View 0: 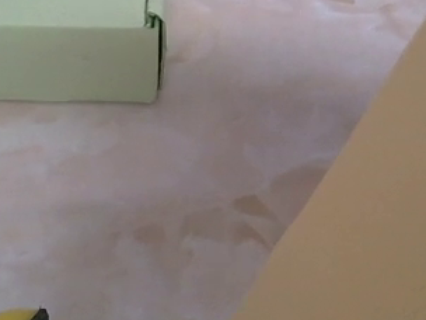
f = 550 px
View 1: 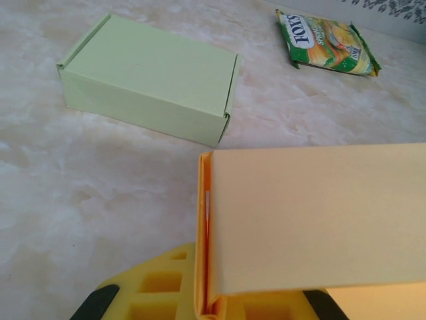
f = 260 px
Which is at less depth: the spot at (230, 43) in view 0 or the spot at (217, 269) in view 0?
spot at (217, 269) in view 0

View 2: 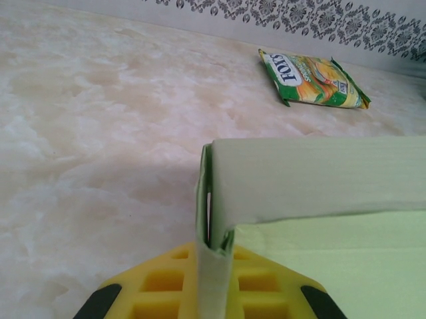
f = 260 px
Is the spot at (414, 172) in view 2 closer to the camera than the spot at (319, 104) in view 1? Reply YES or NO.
YES

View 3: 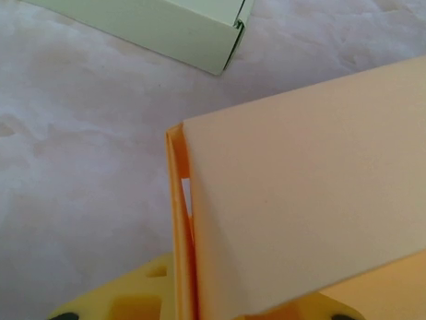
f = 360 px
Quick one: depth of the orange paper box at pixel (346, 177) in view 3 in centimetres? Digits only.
7.6

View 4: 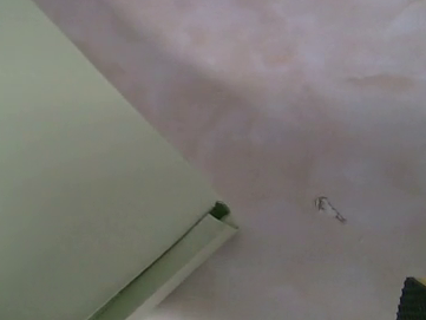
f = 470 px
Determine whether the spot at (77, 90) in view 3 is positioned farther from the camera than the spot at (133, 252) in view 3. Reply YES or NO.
YES

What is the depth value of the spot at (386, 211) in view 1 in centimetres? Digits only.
6.1

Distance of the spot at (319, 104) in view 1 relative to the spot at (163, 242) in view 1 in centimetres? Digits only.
26.7

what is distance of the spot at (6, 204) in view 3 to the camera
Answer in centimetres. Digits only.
16.3

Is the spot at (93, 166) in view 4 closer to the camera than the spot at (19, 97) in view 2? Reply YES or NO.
YES

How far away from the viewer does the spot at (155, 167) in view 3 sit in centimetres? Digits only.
18.9

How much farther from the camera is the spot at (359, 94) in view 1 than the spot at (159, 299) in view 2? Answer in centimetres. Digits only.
32.1

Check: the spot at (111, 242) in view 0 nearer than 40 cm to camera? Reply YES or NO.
YES

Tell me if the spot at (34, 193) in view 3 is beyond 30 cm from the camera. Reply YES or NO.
NO

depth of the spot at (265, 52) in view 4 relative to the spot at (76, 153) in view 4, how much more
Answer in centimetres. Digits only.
3.4

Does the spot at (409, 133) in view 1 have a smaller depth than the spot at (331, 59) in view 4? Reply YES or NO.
NO

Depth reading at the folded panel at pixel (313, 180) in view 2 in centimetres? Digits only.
6.0

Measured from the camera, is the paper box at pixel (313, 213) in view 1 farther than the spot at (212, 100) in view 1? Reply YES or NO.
NO

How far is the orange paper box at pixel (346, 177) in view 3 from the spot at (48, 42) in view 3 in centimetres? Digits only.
19.1

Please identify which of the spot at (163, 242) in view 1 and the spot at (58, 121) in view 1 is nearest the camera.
spot at (163, 242) in view 1

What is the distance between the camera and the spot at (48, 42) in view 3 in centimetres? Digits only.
20.3

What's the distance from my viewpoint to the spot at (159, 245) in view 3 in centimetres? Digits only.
17.4

